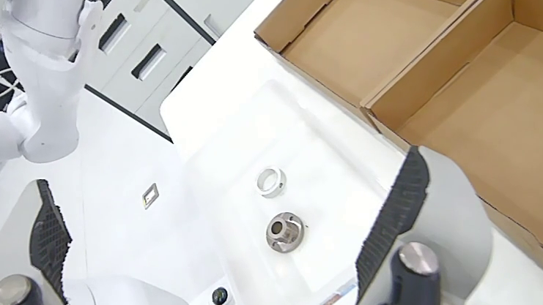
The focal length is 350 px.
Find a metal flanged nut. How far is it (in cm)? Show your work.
Location: (286, 228)
Edge pixels: (276, 250), (294, 213)
Apparent size = √((294 - 276)² + (250 - 213)²) = 41 px
Physical size ≈ 5.5 cm
Depth = focal length × physical size / apparent size = 350 × 5.5 / 41 = 47.0 cm
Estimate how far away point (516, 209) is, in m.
0.322
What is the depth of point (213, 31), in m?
1.108
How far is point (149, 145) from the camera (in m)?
2.427
